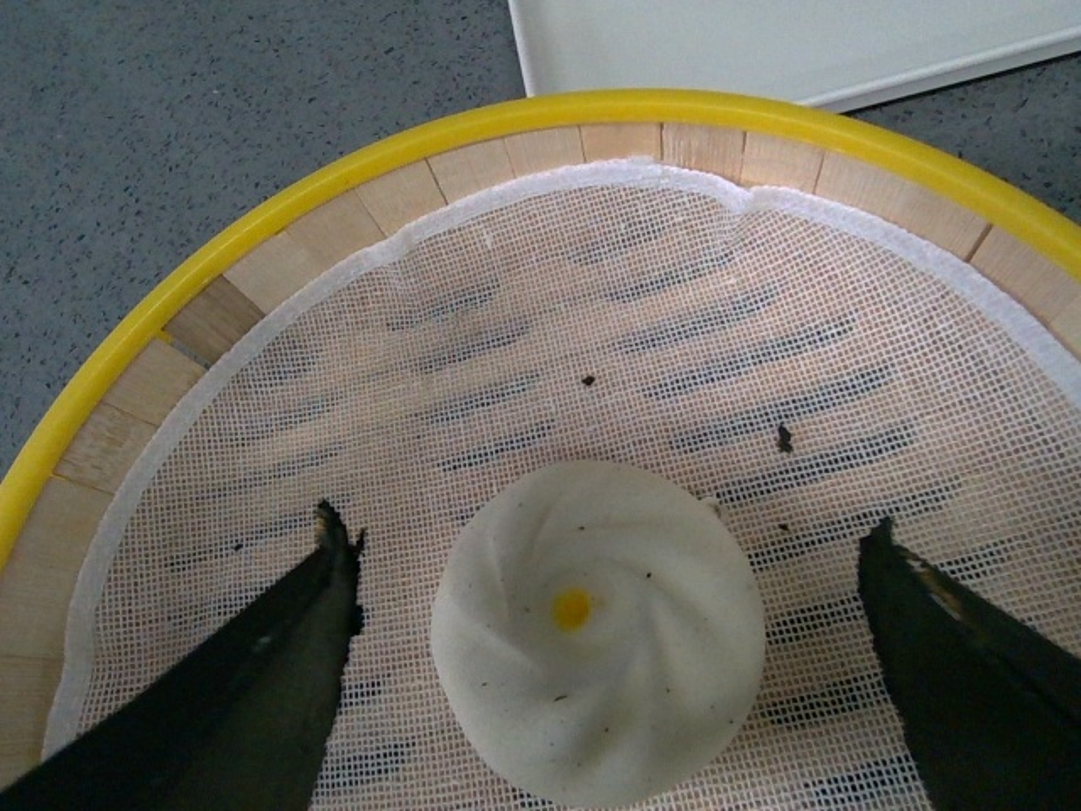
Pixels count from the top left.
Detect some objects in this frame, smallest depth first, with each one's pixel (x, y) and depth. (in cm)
white round bun: [598, 632], 10.0 cm
round bamboo steamer: [54, 497], 13.2 cm
white mesh cloth: [821, 370], 14.2 cm
white tray: [831, 54], 21.6 cm

